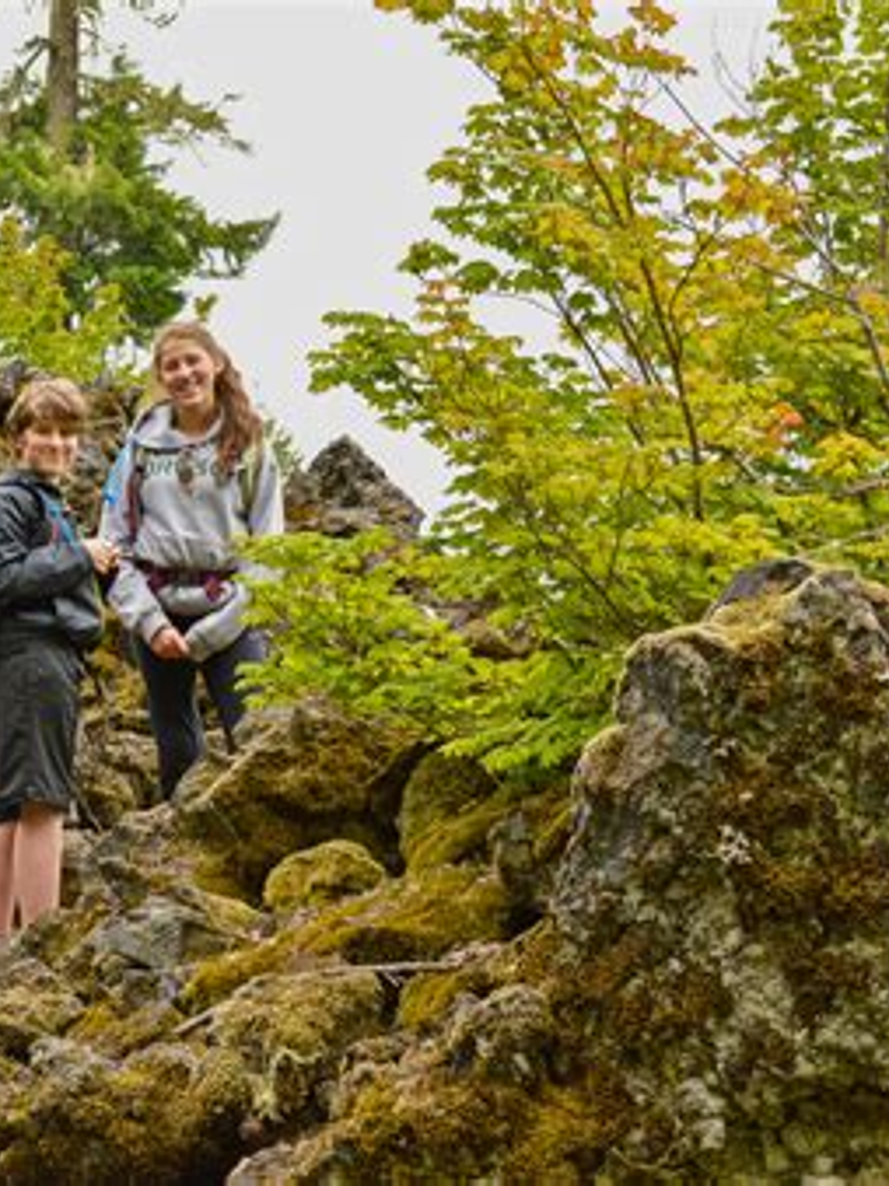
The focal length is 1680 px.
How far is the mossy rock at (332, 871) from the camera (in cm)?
557.4
